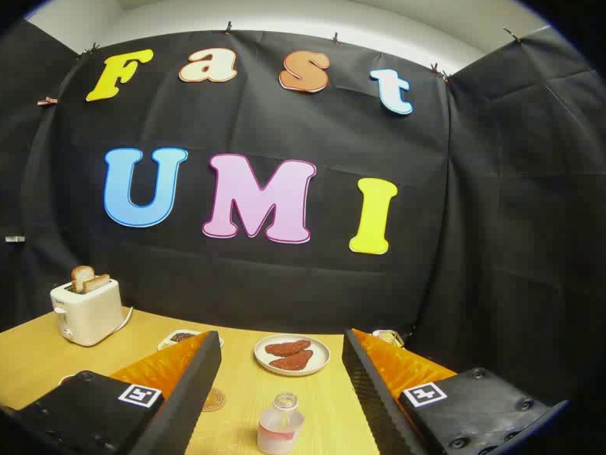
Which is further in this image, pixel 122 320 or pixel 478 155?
pixel 478 155

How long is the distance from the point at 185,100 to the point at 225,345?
903mm

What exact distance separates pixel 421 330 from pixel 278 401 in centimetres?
81.3

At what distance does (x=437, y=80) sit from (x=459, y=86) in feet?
0.355

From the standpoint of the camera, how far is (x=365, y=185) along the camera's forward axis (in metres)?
0.809

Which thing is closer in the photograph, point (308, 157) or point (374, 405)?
point (374, 405)

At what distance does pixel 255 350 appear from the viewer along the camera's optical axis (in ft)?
1.807

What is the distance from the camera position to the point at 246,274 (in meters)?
0.760

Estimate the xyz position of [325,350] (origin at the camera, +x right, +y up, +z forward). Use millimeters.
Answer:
(65, -368, 588)

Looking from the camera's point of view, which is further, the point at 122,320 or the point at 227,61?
the point at 227,61

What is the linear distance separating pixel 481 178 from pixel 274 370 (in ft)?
3.164

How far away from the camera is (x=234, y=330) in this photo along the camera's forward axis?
697 millimetres

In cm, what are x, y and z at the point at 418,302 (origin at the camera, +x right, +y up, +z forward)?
(44.2, -32.3, 85.1)

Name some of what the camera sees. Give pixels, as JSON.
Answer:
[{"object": "bottle", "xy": [280, 427]}]

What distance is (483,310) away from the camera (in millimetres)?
660

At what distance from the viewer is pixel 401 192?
2.720ft

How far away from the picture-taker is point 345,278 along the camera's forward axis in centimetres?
80.5

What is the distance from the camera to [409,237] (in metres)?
0.836
